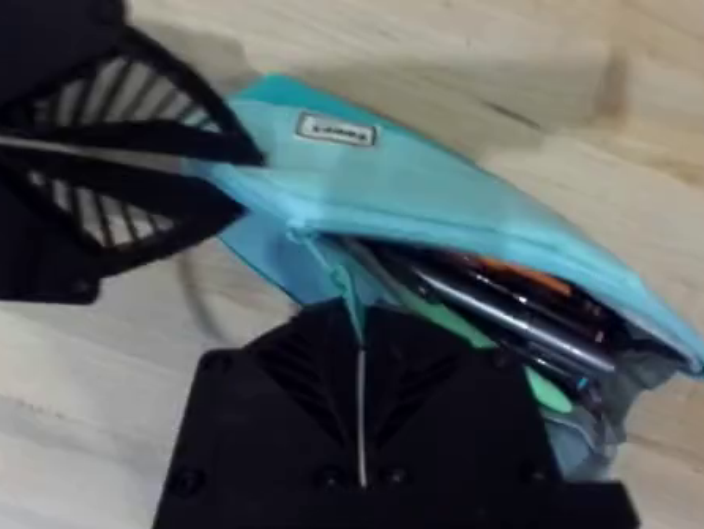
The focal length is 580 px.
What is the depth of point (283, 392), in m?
0.153
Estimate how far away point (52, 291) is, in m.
0.160
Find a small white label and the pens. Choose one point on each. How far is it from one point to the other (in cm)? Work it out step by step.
Small white label: pixel (329, 133), depth ~ 22.7 cm
Pens: pixel (523, 316), depth ~ 24.9 cm
Gap across the image ~ 11.1 cm
Depth gap = 24.9 - 22.7 = 2.2 cm
Straight-line distance = sqrt(gap across the image**2 + depth gap**2) = sqrt(11.1**2 + 2.2**2) = 11.3 cm
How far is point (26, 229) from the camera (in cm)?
15.4
